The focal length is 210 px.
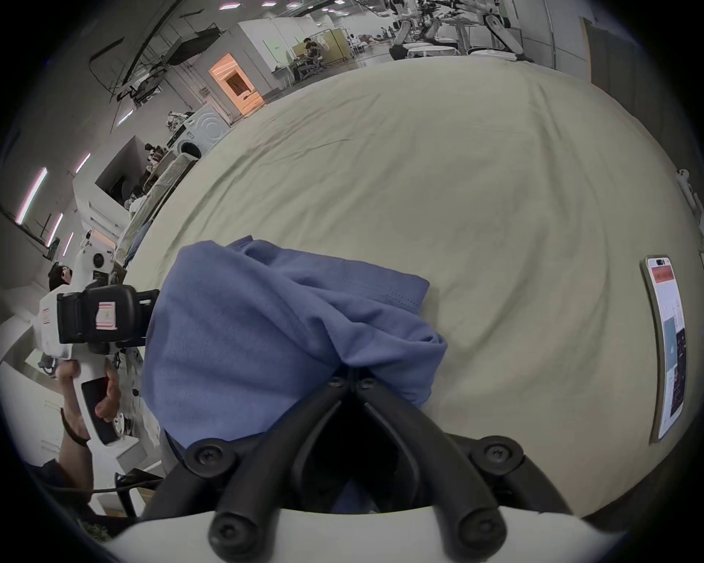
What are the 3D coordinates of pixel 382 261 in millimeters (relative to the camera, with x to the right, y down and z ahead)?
(19, -13, 130)

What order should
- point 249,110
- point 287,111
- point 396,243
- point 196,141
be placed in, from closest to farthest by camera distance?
point 396,243 < point 287,111 < point 196,141 < point 249,110

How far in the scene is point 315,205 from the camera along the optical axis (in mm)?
178

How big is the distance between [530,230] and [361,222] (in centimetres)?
12.0

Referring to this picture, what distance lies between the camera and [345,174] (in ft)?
0.605

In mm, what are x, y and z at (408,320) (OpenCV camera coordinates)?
(26, 17, 91)

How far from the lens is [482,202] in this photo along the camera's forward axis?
12.1cm

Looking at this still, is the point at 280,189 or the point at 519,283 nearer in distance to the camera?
the point at 519,283

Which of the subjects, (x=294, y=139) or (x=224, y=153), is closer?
(x=294, y=139)

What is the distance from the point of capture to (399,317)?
92mm

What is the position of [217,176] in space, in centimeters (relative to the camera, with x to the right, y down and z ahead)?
(-30.1, -23.6, 36.9)

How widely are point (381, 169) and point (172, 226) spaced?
1.678ft

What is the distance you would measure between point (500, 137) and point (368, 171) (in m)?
0.146

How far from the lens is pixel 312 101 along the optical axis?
1.323ft

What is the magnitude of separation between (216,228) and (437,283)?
27.8 cm

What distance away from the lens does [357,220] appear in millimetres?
152

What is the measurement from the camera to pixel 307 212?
0.584 feet

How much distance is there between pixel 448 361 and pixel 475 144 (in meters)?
0.191

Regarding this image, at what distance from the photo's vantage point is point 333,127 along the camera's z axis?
0.255 meters

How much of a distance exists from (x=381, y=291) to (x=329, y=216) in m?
0.091

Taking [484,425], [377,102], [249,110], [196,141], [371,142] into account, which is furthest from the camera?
[249,110]

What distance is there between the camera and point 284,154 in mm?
267

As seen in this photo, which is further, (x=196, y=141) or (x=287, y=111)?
(x=196, y=141)
